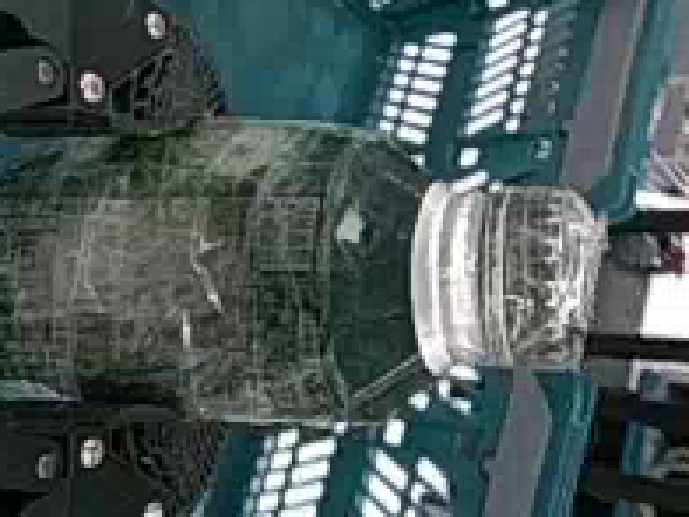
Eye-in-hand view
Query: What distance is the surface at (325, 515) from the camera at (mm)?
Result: 443 millimetres
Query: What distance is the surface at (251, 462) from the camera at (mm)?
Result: 509 millimetres
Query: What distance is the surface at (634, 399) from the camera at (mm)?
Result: 1323 millimetres
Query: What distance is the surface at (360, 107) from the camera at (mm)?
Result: 584 millimetres
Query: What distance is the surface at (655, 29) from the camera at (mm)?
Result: 400 millimetres
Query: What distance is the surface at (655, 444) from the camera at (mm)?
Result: 2098 millimetres
